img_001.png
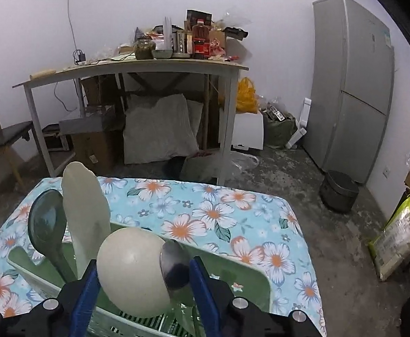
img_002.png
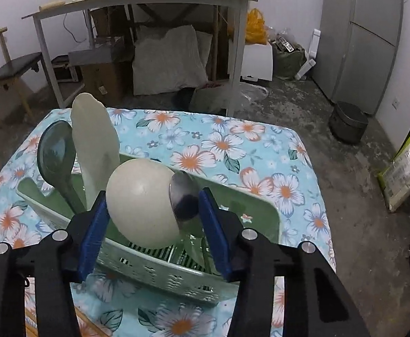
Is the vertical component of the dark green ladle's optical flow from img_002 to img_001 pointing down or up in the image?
down
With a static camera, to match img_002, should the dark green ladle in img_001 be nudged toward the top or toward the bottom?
toward the top
